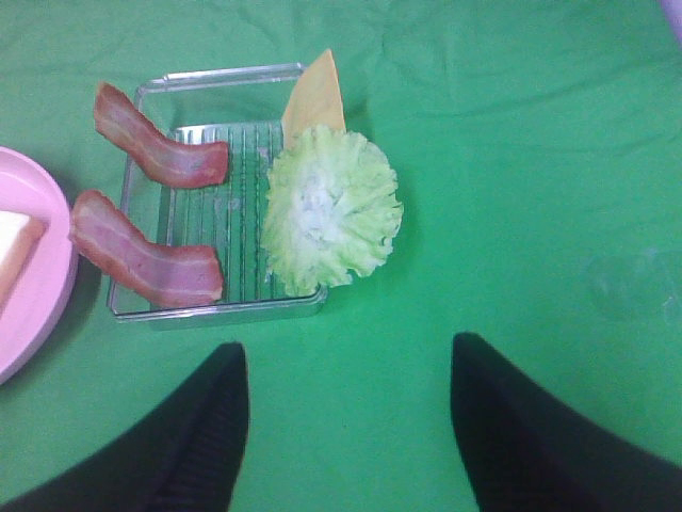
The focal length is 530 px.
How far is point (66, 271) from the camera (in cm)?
35.8
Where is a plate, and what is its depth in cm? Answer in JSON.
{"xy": [32, 312], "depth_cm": 36.5}
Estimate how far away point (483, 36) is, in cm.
47.2
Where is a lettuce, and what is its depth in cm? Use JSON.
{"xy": [335, 210], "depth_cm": 33.5}
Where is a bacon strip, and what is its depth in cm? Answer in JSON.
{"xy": [176, 164], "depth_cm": 41.2}
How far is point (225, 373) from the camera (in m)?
0.099
